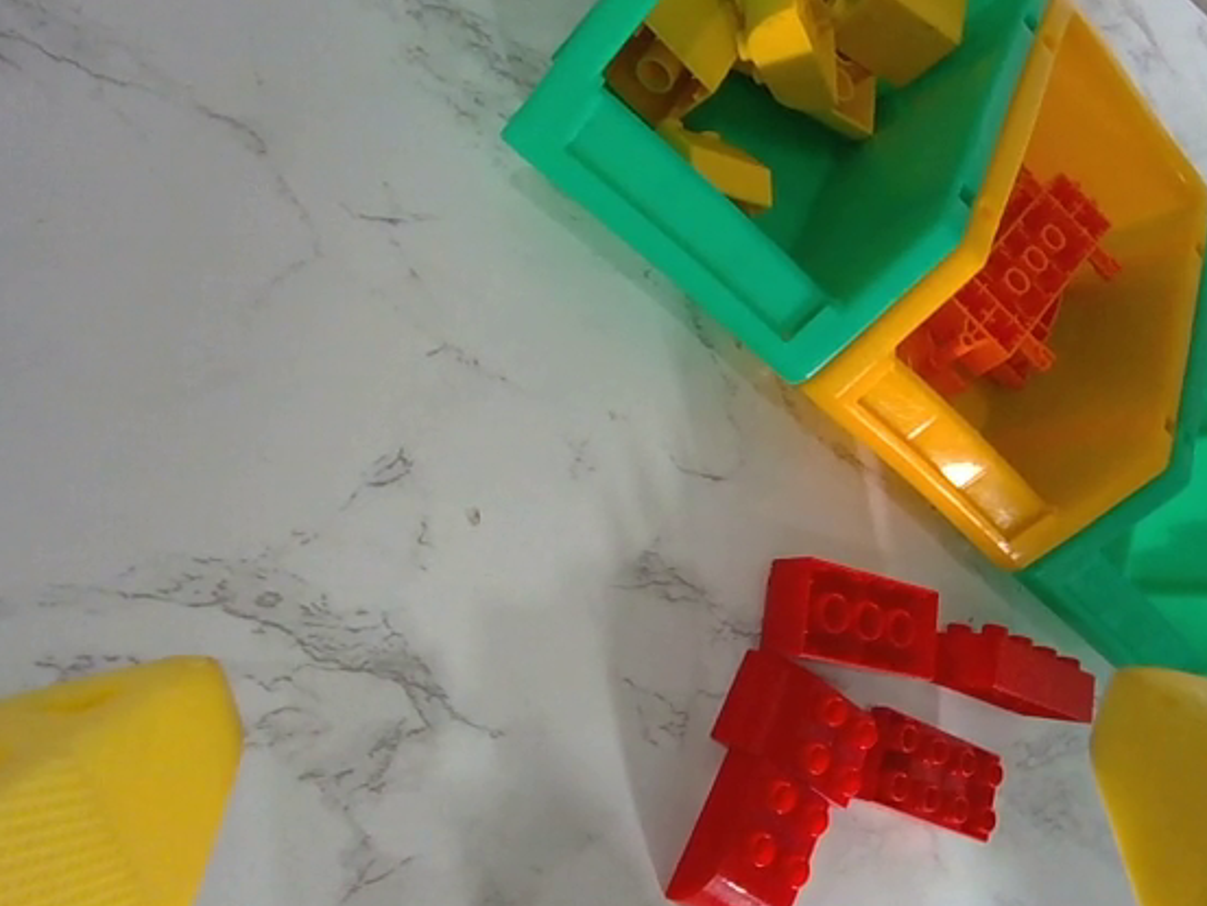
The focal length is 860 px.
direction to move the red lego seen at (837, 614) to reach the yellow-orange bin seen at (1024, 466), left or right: right
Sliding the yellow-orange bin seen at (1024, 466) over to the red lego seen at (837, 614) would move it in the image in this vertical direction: down.
